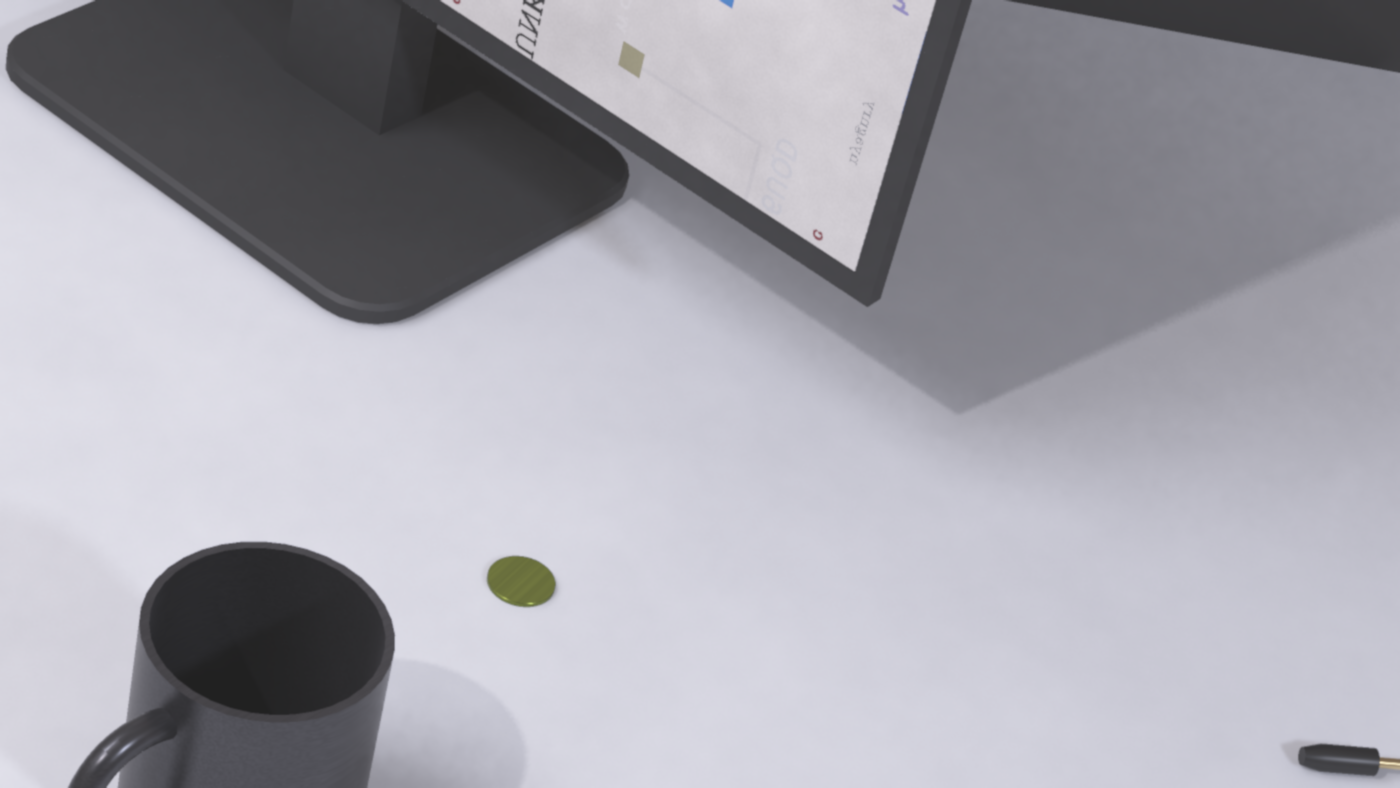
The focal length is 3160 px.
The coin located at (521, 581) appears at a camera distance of one hundred eleven centimetres.
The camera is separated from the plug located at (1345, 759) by one hundred twelve centimetres.
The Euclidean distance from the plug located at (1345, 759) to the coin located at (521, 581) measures thirty centimetres.
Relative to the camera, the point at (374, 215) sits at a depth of one hundred twenty-four centimetres.
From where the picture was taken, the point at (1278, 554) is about one hundred twenty-one centimetres away.
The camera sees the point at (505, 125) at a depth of one hundred thirty-one centimetres.
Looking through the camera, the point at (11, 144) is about one hundred twenty-five centimetres away.
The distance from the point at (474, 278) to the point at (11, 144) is nineteen centimetres.
